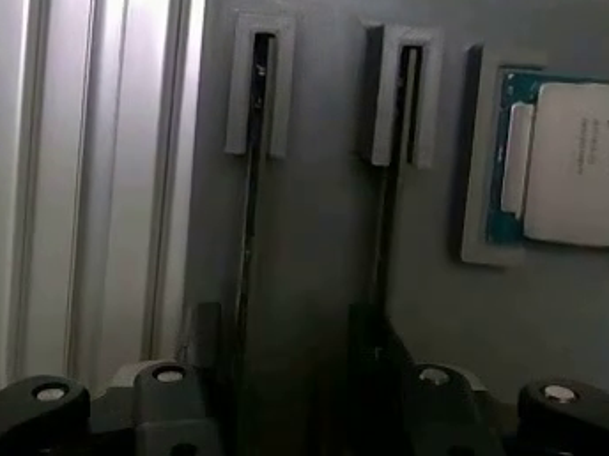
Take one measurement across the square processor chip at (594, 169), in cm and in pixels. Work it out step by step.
Real size ≈ 4.3 cm
Opposite edges: (589, 246), (601, 82)
Apparent size = sqrt((601 - 589)^2 + (246 - 82)^2) = 164 px
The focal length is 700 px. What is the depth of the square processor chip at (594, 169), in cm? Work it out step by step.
Distance = focal length * real size / apparent size = 700 * 4.3 / 164 = 18.4 cm
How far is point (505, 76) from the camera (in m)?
0.181
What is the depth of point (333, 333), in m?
0.197
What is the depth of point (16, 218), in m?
0.205
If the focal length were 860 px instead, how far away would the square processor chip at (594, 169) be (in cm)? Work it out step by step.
Distance = focal length * real size / apparent size = 860 * 4.3 / 164 = 22.5 cm
